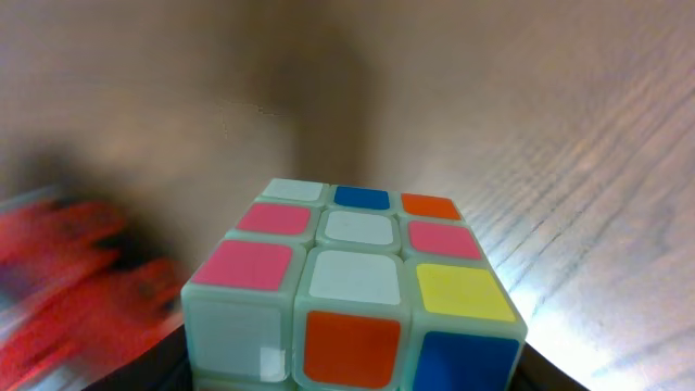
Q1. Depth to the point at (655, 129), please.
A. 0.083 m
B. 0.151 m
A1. B

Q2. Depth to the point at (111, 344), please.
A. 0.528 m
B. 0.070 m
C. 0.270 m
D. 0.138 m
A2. D

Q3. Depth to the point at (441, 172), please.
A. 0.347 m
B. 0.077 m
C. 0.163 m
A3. C

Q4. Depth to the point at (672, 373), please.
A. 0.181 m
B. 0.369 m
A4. A

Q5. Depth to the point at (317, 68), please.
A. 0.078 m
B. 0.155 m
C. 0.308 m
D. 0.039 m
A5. B

